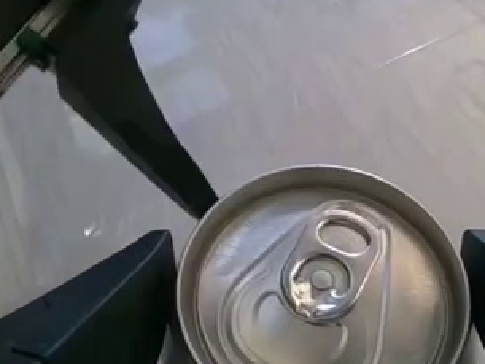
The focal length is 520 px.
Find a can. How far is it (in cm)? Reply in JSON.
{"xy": [320, 340], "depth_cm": 9.3}
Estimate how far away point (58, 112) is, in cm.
27.3
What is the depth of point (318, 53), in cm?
29.5
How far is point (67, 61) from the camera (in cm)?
12.8
